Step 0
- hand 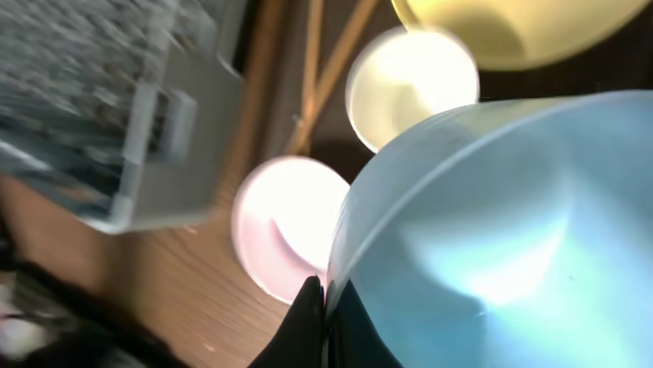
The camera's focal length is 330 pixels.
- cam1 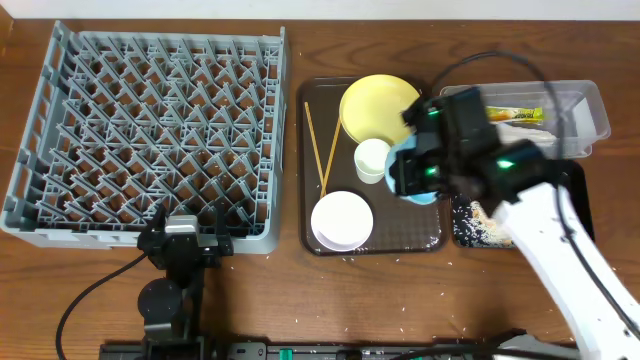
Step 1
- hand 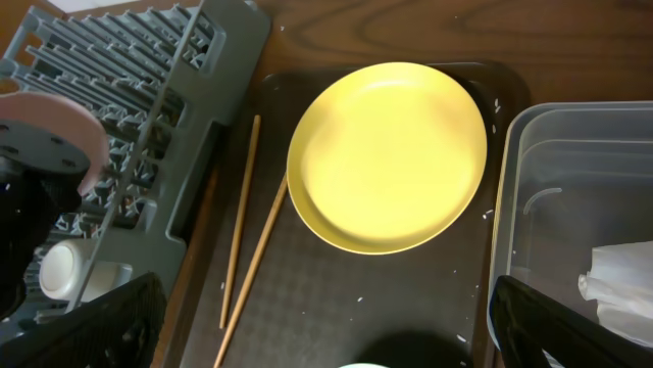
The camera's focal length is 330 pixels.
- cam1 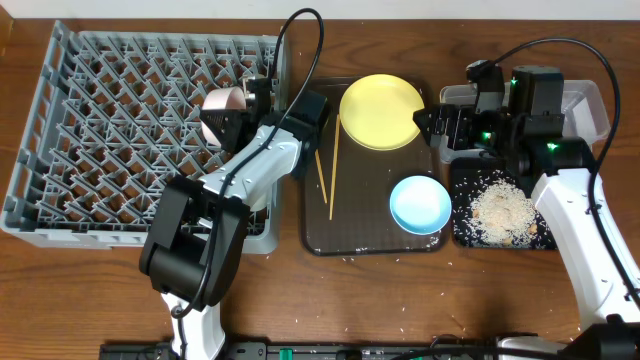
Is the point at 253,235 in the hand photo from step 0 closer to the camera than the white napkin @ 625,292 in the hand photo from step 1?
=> No
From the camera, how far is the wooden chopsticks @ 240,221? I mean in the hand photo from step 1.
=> 0.365 m
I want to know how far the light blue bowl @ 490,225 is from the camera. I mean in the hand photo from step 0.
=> 0.138 m
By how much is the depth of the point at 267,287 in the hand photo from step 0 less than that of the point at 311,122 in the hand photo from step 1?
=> 0.072 m
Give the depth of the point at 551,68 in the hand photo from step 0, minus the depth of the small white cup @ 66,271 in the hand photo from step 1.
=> -0.078 m
